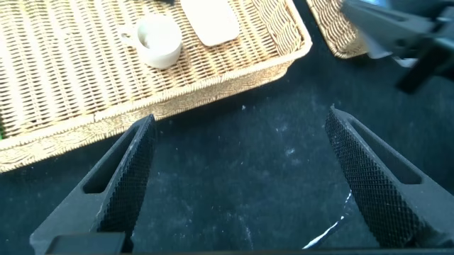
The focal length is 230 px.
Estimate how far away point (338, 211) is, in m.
0.309
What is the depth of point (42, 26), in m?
0.277
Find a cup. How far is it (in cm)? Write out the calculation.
Location: (153, 35)
Opposite edges: (136, 50), (180, 31)
Size in pixels = sqrt((180 - 136)**2 + (50 - 31)**2) = 48 px
Actual size ~ 5.6 cm
Depth = focal length * actual size / size in pixels = 230 * 5.6 / 48 = 26.8 cm
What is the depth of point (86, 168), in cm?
25.7
